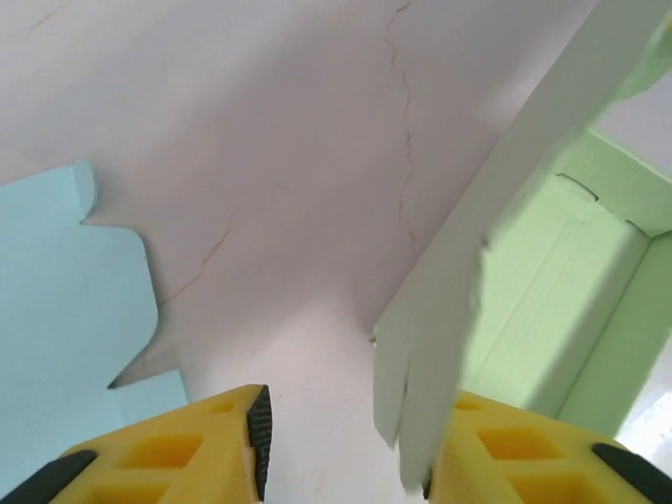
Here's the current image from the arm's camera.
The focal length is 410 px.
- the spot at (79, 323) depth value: 23.2 centimetres
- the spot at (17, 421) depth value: 22.1 centimetres
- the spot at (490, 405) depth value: 7.7 centimetres
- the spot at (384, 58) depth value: 26.9 centimetres
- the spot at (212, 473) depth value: 5.8 centimetres
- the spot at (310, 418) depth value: 21.7 centimetres
